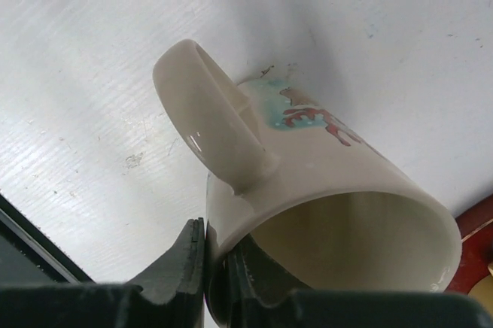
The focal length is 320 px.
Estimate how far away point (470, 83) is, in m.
0.215
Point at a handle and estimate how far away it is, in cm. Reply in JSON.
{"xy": [206, 105], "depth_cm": 9.8}
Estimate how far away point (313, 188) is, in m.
0.096
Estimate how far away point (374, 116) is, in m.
0.228
